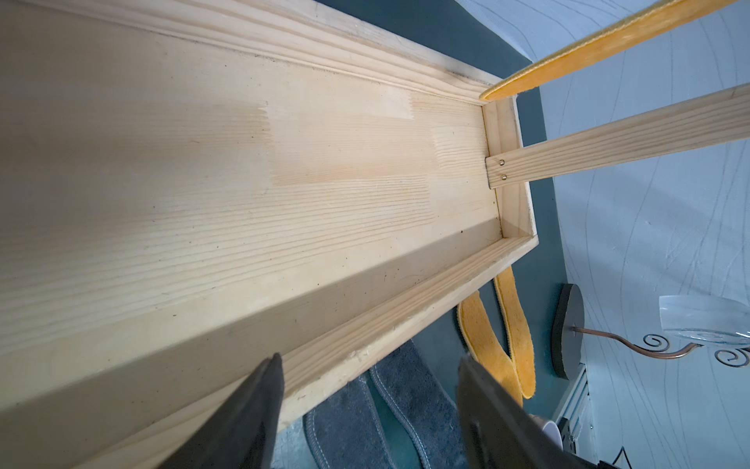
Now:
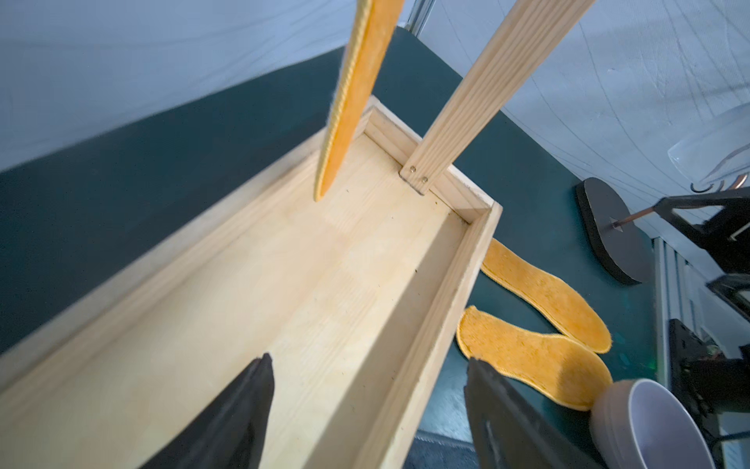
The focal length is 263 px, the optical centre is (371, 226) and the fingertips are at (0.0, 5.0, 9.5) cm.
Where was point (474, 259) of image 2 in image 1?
[500, 263]
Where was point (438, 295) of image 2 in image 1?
[464, 262]
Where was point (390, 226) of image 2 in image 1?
[463, 185]
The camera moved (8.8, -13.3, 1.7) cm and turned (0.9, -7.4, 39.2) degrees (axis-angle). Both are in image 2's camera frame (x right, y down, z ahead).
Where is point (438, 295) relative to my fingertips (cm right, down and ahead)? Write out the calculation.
Same point in image 1: (464, 262)
Lens distortion: small
Without the rotation = (464, 262) rotated by (-0.9, 7.4, -39.2) degrees = (505, 186)
Disparity in y = 186 - 295 = -109 px
Pixels from centre = 186 - 226 = -40 px
Depth = (focal length * move down - pixels from centre * move ahead) / disparity = (263 * (-13.3) - (-40) * 1.7) / (-109) = (-3497.9 - (-68)) / (-109) = -3429.9 / (-109) = 31.5 cm
Right of the camera ~ 8.0 cm
Down from the camera ~ 7.8 cm
From the fingertips = (right, down, depth) - fingertips = (8.0, 7.8, 31.5) - (0.0, 5.0, 9.5) = (8.0, 2.8, 22.0) cm
Between the fingers? no
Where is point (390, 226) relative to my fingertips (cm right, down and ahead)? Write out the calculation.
Same point in image 1: (463, 185)
Lens distortion: small
Without the rotation = (463, 185) rotated by (-0.9, 7.4, -39.2) degrees = (452, 125)
Disparity in y = 125 - 226 = -101 px
Pixels from centre = 125 - 226 = -101 px
Depth = (focal length * move down - pixels from centre * move ahead) / disparity = (263 * (-13.3) - (-101) * 1.7) / (-101) = (-3497.9 - (-171.7)) / (-101) = -3326.2 / (-101) = 32.9 cm
Right of the camera = (x - centre x) * depth / focal length = (390 - 371) * 32.9 / 263 = 2.4 cm
Down from the camera = (y - centre y) * depth / focal length = (226 - 226) * 32.9 / 263 = 0.0 cm
From the fingertips = (right, down, depth) - fingertips = (2.4, 0.0, 32.9) - (0.0, 5.0, 9.5) = (2.4, -5.0, 23.4) cm
Between the fingers? no
